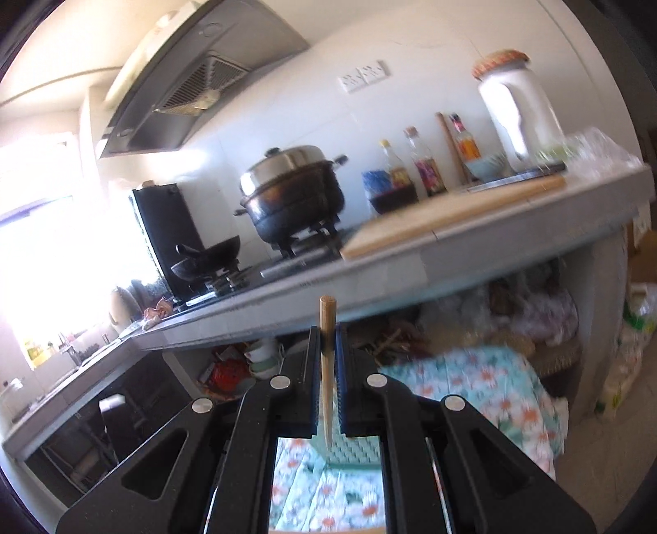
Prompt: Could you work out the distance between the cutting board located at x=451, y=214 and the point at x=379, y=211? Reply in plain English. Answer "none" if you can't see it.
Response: approx 38.4cm

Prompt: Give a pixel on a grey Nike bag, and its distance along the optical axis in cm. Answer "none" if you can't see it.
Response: none

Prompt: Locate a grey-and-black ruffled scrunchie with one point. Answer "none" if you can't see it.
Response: none

